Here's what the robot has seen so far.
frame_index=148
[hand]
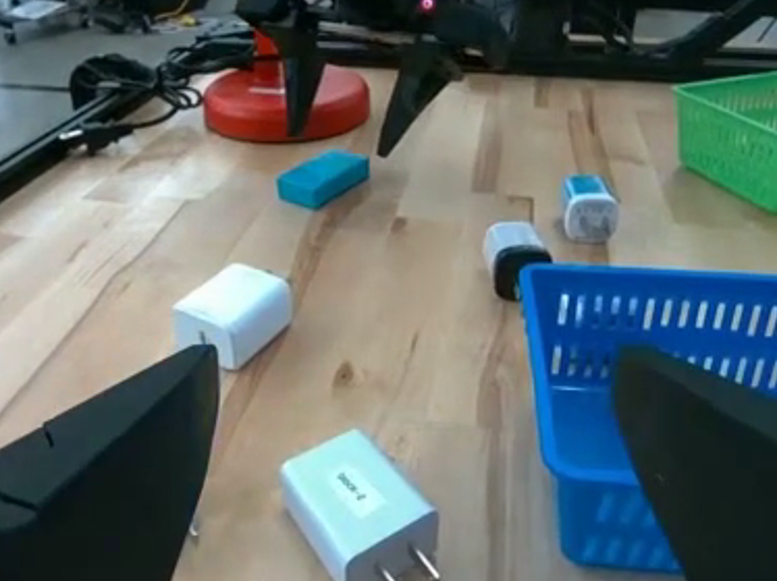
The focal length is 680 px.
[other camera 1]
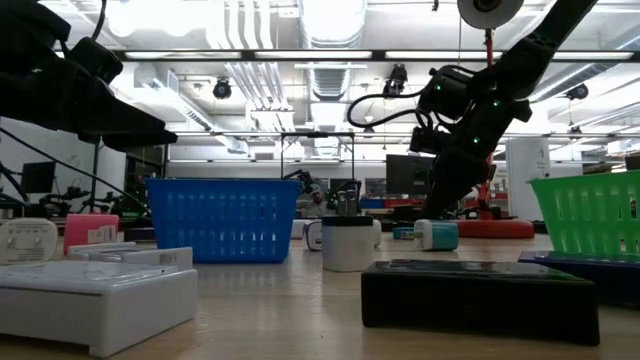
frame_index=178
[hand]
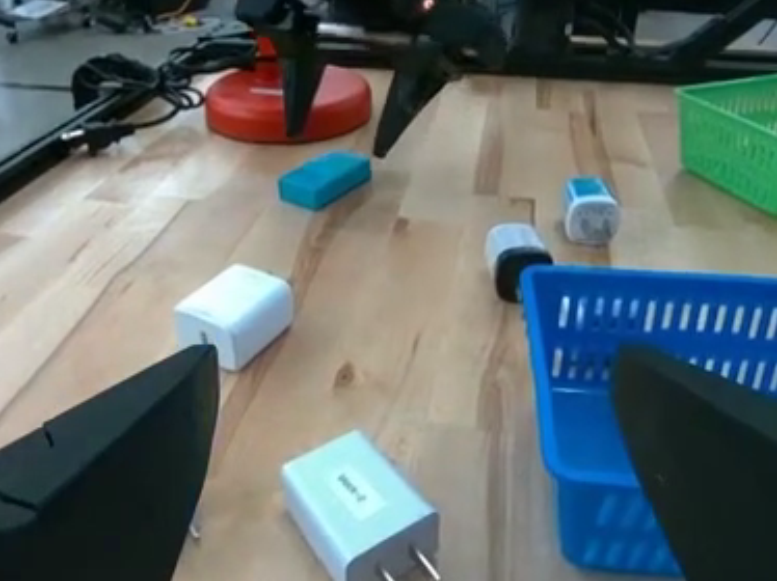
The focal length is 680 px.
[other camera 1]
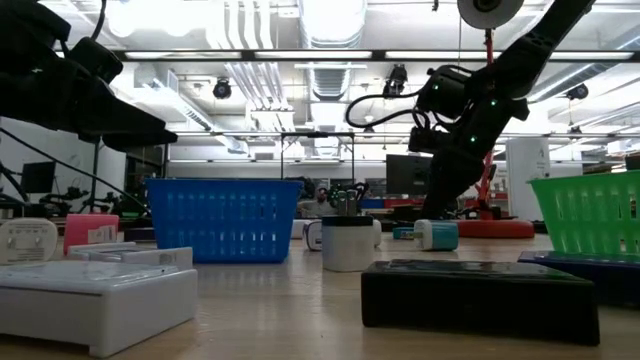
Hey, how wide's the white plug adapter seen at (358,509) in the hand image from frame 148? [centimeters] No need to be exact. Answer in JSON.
{"estimate_cm": 4}

